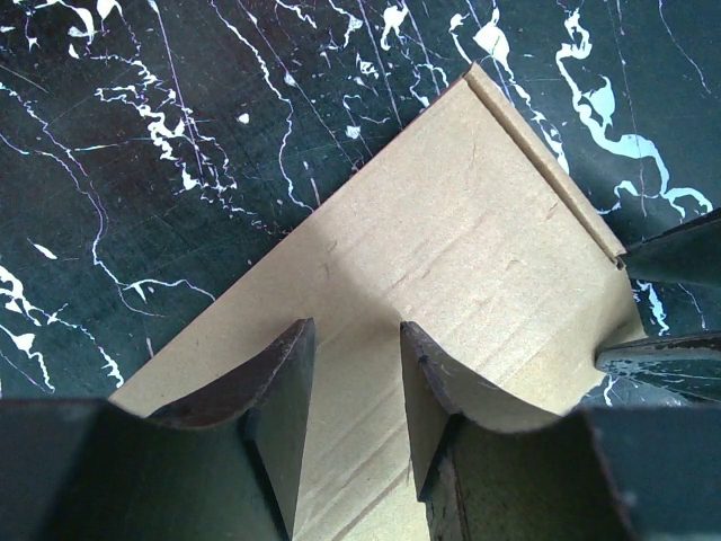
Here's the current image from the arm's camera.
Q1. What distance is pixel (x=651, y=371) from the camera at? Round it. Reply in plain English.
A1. Pixel (x=651, y=371) sits about 6 in away.

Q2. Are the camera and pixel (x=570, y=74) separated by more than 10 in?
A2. No.

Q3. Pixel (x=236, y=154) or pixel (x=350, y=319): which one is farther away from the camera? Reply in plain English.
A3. Pixel (x=236, y=154) is deeper.

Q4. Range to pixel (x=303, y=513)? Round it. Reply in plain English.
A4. It's 6 in away.

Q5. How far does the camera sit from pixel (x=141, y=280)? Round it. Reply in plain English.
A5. Estimated at 7 in.

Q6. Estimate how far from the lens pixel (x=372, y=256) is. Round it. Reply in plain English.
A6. About 6 in.

